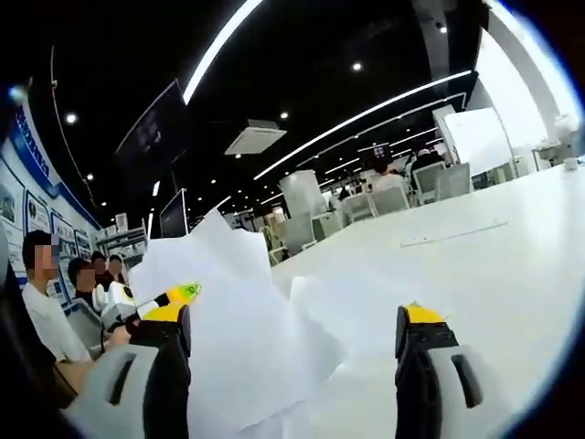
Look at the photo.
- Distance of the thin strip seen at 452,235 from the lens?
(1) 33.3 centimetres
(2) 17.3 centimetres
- 1
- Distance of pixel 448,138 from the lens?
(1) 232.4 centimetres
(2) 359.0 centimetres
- 2
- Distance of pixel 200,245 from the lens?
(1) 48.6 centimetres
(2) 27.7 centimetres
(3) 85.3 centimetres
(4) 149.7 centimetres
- 2
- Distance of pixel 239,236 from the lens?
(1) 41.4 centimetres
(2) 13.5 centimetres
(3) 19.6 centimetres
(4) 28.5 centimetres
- 4
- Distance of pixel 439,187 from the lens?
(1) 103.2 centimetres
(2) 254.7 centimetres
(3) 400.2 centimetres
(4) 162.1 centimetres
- 1
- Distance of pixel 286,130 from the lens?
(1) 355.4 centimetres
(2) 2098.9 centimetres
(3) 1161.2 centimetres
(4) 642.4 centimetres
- 1
